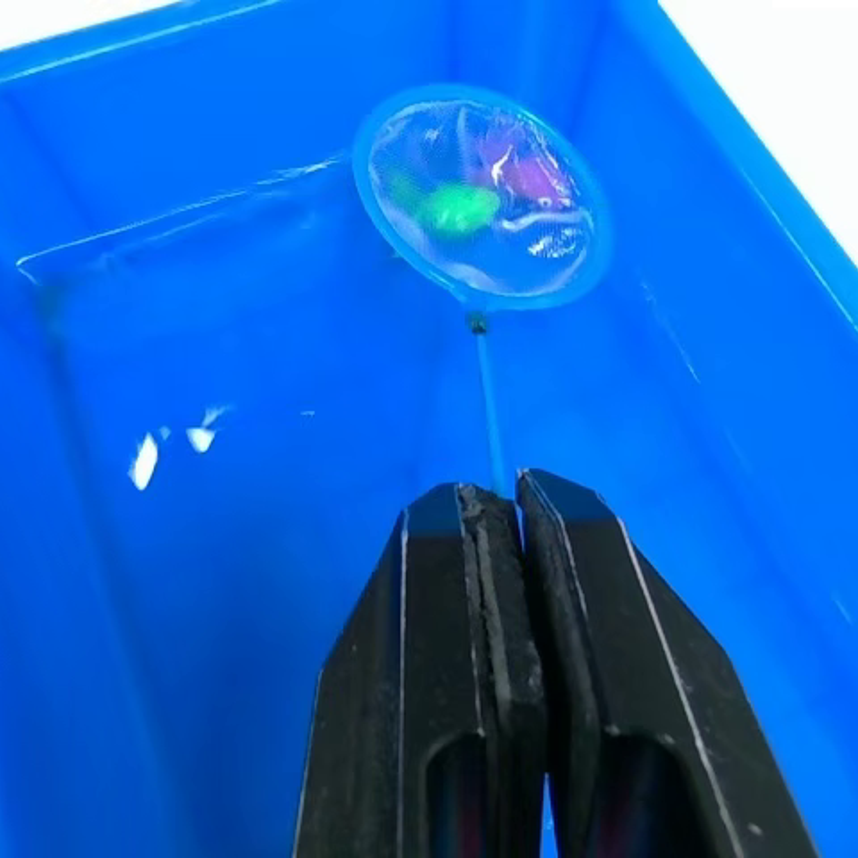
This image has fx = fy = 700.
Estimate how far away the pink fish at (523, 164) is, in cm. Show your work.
True span ≈ 2.4 cm
Edges: (476, 149), (566, 179)
Span in the image = √((566 − 476)² + (179 − 149)²) = 95 px
Depth = focal length × true span ÷ span in the image = 700 × 2.4 ÷ 95 = 17.7 cm
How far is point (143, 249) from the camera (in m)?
0.209
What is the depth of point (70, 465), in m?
0.180
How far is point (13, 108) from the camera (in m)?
0.165
